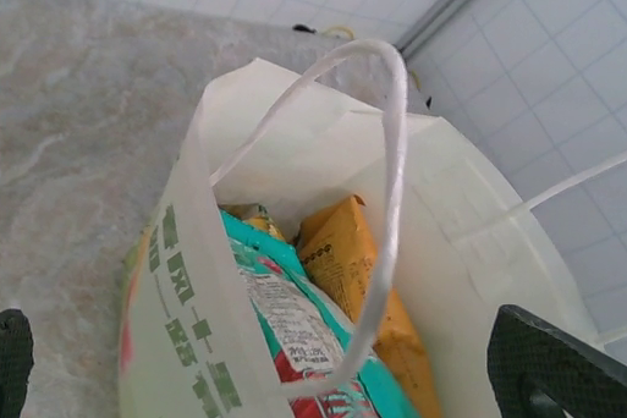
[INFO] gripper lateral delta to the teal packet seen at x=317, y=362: 2.3 cm right.
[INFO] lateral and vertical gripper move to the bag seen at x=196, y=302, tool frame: 2.4 cm left and 5.8 cm down.
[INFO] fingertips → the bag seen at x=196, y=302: 9.5 cm.
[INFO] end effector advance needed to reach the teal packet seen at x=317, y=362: 5.9 cm.
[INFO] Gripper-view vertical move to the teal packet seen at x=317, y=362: Down.
